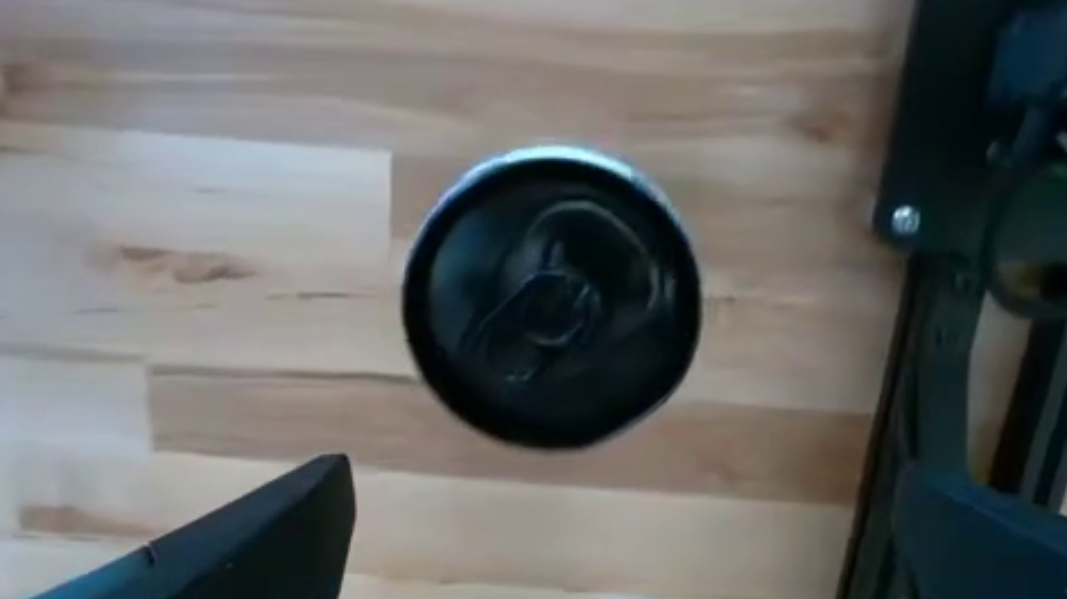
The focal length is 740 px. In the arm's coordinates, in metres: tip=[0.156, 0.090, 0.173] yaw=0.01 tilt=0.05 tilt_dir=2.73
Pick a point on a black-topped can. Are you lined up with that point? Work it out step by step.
Black-topped can: pixel (548, 299)
Going straight down, the gripper lands at: (637, 412)
Offset right in the picture ≈ -0.017 m
Offset up in the picture ≈ 0.022 m
Picture right, in the arm's axes = (cos(yaw), sin(yaw)) = (cos(0.01), sin(0.01)) = (1.000, 0.010)
Picture up, in the arm's axes = (-sin(yaw), cos(yaw)) = (-0.010, 1.000)
Move = offset right × picture right + offset up × picture up = -0.017 × (1.000, 0.010) + 0.022 × (-0.010, 1.000) = (-0.017, 0.022) m
New position = tip + move = (0.156, 0.090) + (-0.017, 0.022) = (0.139, 0.112) m
Length of the move = √((-0.017)² + 0.022²) = 0.028 m
Lined up (within 0.02 m)? 0.028 ≥ 0.02, so no
